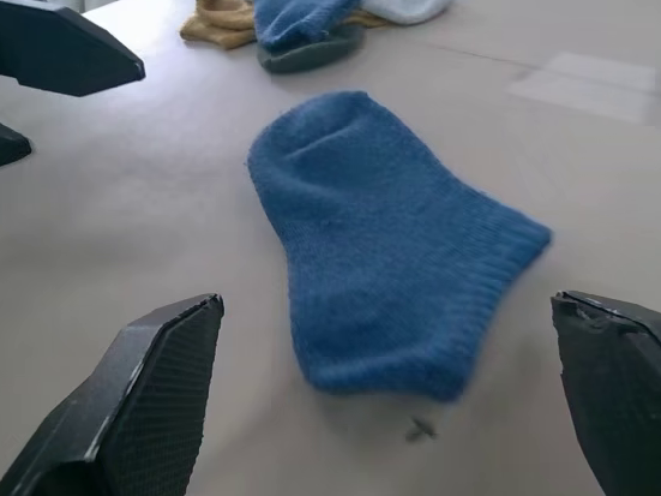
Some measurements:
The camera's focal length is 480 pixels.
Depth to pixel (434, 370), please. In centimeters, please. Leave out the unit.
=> 12.0
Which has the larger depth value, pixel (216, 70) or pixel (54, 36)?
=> pixel (216, 70)
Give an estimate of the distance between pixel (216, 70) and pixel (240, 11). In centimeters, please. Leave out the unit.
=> 7.2
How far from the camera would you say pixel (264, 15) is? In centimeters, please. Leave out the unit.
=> 34.3
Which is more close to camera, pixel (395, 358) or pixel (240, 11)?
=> pixel (395, 358)
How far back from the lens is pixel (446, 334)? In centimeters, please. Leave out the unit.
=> 12.7
